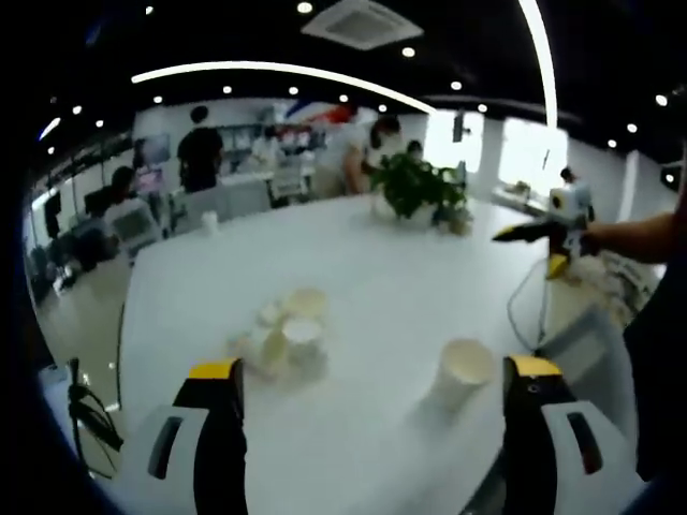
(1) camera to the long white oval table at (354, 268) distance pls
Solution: roughly 62.7 cm
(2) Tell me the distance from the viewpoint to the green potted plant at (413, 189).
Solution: roughly 92.1 cm
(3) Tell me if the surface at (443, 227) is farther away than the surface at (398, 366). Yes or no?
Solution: yes
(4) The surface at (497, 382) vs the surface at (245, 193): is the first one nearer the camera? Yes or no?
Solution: yes
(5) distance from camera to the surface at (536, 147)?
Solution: roughly 382.7 cm
